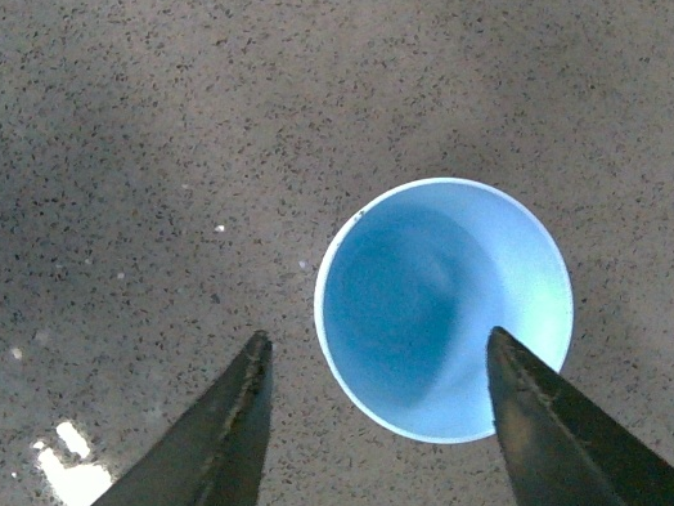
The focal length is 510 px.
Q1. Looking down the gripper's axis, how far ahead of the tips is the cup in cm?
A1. 11.7 cm

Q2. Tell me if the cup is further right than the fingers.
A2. yes

